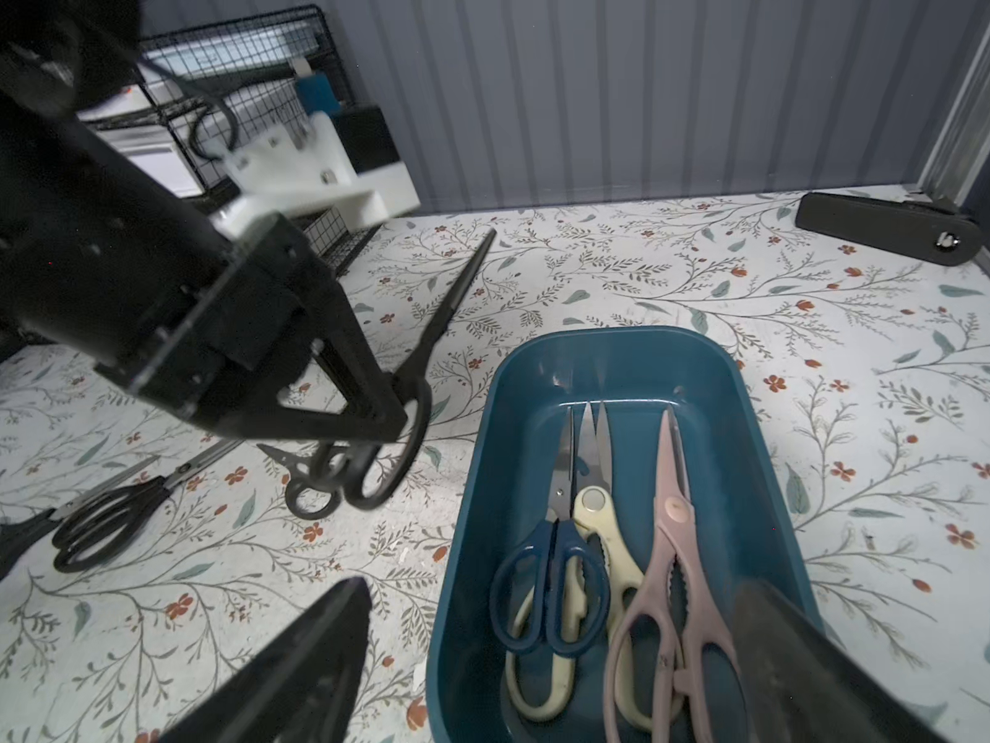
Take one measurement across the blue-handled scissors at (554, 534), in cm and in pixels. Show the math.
Real size ~ 14.4 cm
Opposite edges: (546, 642), (563, 424)
Apparent size = sqrt((563 - 546)**2 + (642 - 424)**2) = 219 px
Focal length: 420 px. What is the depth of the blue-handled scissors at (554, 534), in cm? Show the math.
Depth = focal length * real size / apparent size = 420 * 14.4 / 219 = 27.6 cm
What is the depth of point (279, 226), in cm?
13.3
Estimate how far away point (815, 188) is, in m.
0.557
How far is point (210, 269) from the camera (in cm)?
13.9
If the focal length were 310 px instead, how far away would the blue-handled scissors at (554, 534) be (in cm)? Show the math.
Depth = focal length * real size / apparent size = 310 * 14.4 / 219 = 20.4 cm
